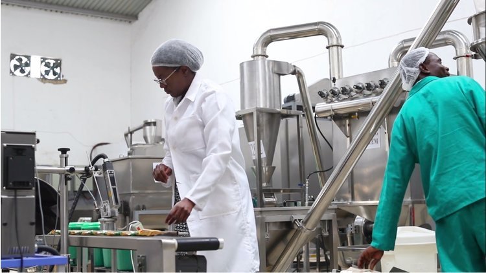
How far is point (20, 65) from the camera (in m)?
8.172
